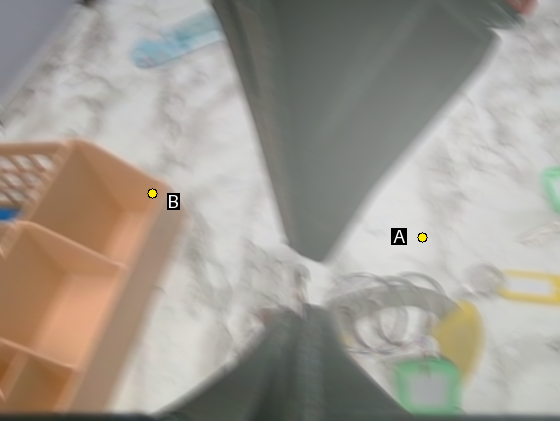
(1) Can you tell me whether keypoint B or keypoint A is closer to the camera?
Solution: keypoint A
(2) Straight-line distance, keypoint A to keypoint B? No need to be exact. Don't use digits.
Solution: twenty-two centimetres
